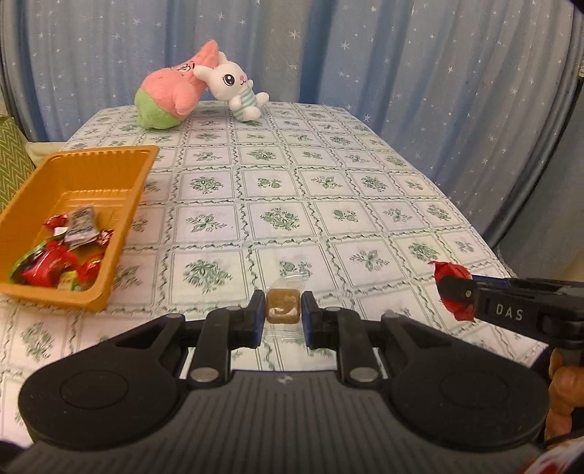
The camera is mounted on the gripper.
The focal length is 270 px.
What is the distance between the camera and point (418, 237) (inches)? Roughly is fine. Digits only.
16
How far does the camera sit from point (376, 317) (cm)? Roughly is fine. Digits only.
28
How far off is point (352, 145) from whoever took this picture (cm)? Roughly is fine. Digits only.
60
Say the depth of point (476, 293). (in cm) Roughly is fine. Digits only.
15
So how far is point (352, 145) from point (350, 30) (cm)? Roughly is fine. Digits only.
46
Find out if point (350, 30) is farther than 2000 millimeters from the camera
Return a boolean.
false
